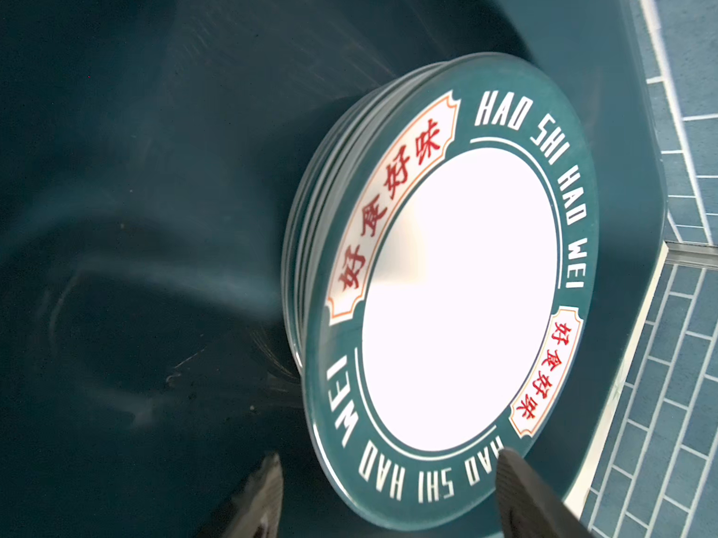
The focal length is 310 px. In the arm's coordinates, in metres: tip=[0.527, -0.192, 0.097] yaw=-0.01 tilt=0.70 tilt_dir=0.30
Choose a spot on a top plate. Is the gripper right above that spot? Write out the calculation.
Top plate: at (460, 293)
Going straight down, the gripper lands at: (350, 431)
Gap right in the picture ≈ 0.069 m
Gap up in the picture ≈ 0.031 m
Picture right, in the arm's axes = (cos(yaw), sin(yaw)) = (cos(-0.01), sin(-0.01)) = (1.000, -0.010)
Picture up, in the arm's axes = (-sin(yaw), cos(yaw)) = (0.010, 1.000)
Move = gap right × picture right + gap up × picture up = 0.069 × (1.000, -0.010) + 0.031 × (0.010, 1.000) = (0.069, 0.030) m
New position = tip + move = (0.527, -0.192) + (0.069, 0.030) = (0.596, -0.162) m
Distance to move = √(0.069² + 0.030²) = 0.075 m
Lined up (within 0.02 m)? 0.075 ≥ 0.02, so no
